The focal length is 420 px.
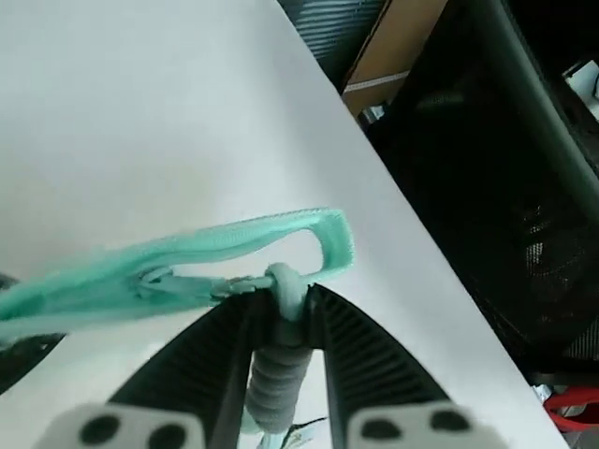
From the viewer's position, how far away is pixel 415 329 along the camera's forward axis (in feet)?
1.404

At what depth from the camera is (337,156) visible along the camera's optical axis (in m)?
0.473

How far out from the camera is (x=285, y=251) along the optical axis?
1.308 feet

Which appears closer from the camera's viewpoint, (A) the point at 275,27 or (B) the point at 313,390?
(B) the point at 313,390

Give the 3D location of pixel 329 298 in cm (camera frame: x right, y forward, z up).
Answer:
(0.6, 12.7, -2.2)

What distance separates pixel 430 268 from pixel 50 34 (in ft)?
1.443

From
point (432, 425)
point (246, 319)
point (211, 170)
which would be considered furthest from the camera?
point (211, 170)

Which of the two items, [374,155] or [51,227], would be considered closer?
[51,227]

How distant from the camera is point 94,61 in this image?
1.282 feet

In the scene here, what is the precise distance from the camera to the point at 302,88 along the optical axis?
1.611ft

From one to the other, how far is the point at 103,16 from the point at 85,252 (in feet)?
0.800

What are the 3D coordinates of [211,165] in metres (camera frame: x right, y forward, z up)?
(-0.093, 0.401, 0.057)

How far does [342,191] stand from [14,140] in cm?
29.7

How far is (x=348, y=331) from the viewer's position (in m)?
0.111

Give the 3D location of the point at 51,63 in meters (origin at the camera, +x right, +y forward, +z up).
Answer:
(-0.226, 0.372, 0.142)

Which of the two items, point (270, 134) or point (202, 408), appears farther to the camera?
point (270, 134)

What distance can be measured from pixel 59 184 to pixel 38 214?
0.096 ft

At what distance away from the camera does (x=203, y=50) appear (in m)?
0.451

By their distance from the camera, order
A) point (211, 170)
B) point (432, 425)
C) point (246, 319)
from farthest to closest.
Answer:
point (211, 170) > point (246, 319) > point (432, 425)

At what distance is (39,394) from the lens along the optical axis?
0.908 feet

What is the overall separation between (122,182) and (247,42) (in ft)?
0.755

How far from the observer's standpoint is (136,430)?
2.87 inches
